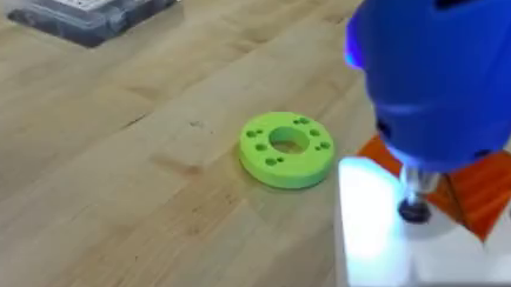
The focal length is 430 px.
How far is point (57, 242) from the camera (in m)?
0.294
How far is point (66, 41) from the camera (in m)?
0.496
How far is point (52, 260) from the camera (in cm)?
28.3
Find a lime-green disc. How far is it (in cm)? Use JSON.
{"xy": [285, 140], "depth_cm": 41.8}
